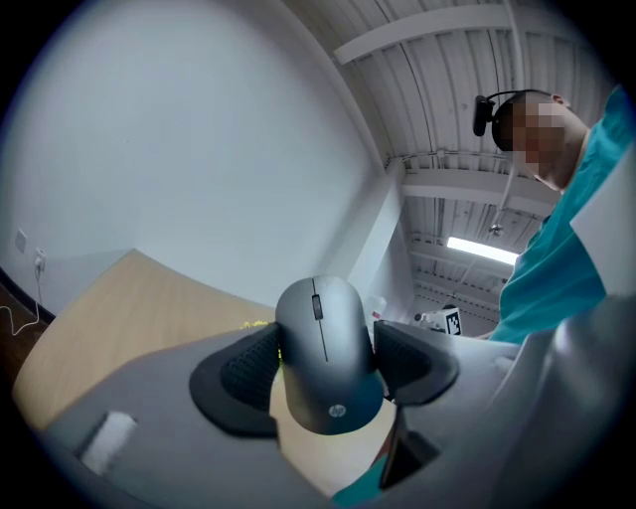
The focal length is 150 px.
Measured from the camera, the spot at 435,234 is 2.52 metres away.
Looking through the camera, the spot at 445,283 is about 3.73 metres away.
Of the spot at 454,271 and the spot at 269,270, the one nearer the lens is the spot at 269,270.
In the real scene, the spot at 435,258 and the spot at 366,124 are separated by 2.94 metres, point to point.
From the camera's viewpoint, the closer of the spot at 213,247 and the spot at 435,258 is the spot at 213,247.
The distance between the camera and the spot at 366,124 comes out to 1.20 metres.
A string stretched from the spot at 454,271 to the spot at 269,270 would measure 4.57 metres.
